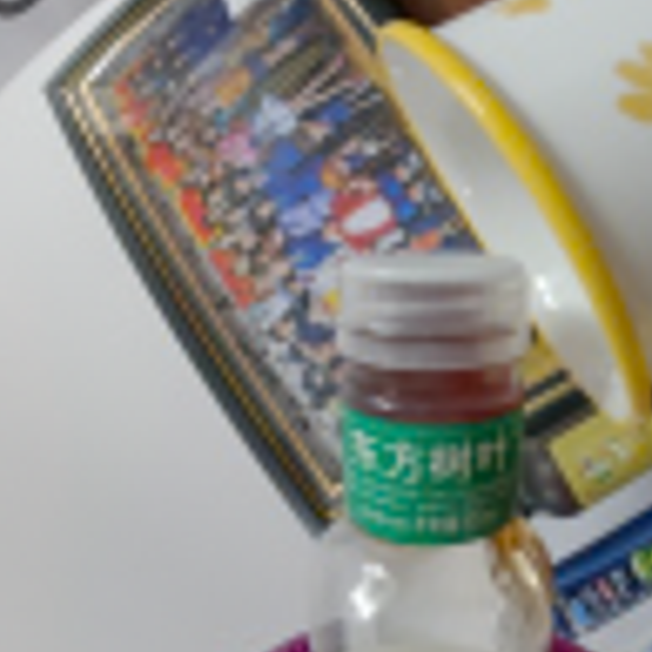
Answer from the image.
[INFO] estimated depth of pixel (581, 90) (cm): 7
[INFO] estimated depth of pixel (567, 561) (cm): 41
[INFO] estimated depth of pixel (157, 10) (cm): 54
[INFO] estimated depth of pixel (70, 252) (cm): 65
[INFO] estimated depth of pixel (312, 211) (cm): 52
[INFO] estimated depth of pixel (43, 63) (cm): 64
